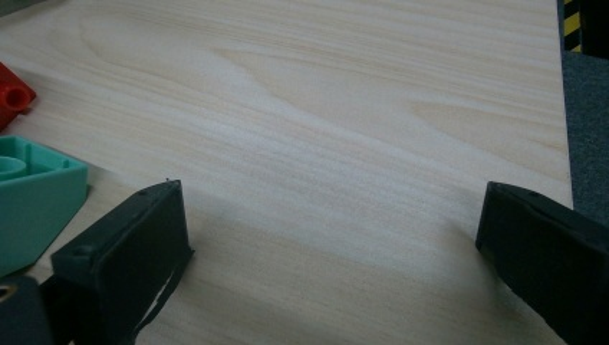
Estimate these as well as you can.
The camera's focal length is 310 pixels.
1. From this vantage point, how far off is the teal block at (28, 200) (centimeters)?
8.5 cm
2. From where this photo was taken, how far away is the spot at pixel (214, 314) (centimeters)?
8.9 cm
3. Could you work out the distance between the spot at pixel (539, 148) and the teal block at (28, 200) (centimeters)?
16.6 cm
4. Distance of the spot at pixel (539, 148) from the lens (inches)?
4.5 in
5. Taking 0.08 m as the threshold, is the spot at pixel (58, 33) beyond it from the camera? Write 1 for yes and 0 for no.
1
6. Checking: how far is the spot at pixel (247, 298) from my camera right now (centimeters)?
9.1 cm
